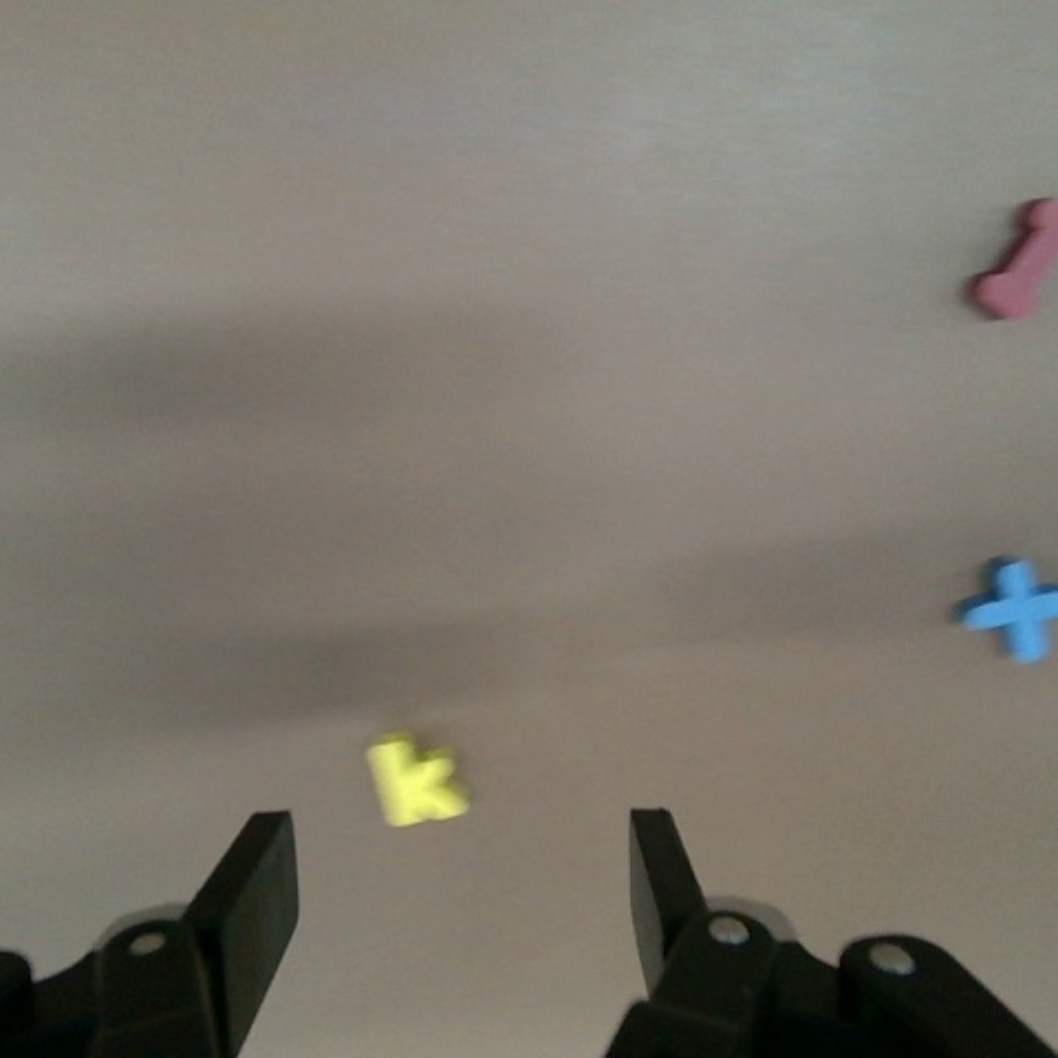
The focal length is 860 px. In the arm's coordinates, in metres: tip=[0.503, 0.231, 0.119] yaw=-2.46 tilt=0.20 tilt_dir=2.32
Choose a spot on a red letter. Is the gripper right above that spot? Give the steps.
Red letter: pixel (1028, 261)
Going straight down, the gripper lands at: (476, 595)
Gap right in the image ≈ 0.166 m
Gap up in the image ≈ 0.105 m
Image right, in the arm's axes = (cos(yaw), sin(yaw)) = (cos(-2.46), sin(-2.46)) = (-0.777, -0.630)
Image up, in the arm's axes = (-sin(yaw), cos(yaw)) = (0.630, -0.777)
Move = gap right * image right + gap up * image up = 0.166 * (-0.777, -0.630) + 0.105 * (0.630, -0.777) = (-0.063, -0.186) m
Goal = tip + move = (0.503, 0.231) + (-0.063, -0.186) = (0.440, 0.045) m
Distance to move = sqrt((-0.063)^2 + (-0.186)^2) = 0.196 m
Lined up (within 0.02 m)? 0.196 >= 0.02, so no
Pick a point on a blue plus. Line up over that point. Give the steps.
Blue plus: pixel (1023, 609)
Going straight down, the gripper lands at: (476, 595)
Gap right in the image ≈ 0.183 m
Gap up in the image ≈ -0.007 m
Image right, in the arm's axes = (cos(yaw), sin(yaw)) = (cos(-2.46), sin(-2.46)) = (-0.777, -0.630)
Image up, in the arm's axes = (-sin(yaw), cos(yaw)) = (0.630, -0.777)
Move = gap right * image right + gap up * image up = 0.183 * (-0.777, -0.630) + (-0.007) * (0.630, -0.777) = (-0.147, -0.110) m
Goal = tip + move = (0.503, 0.231) + (-0.147, -0.110) = (0.356, 0.121) m
Distance to move = sqrt((-0.147)^2 + (-0.110)^2) = 0.184 m
Lined up before moving (within 0.02 m)? 0.184 >= 0.02, so no
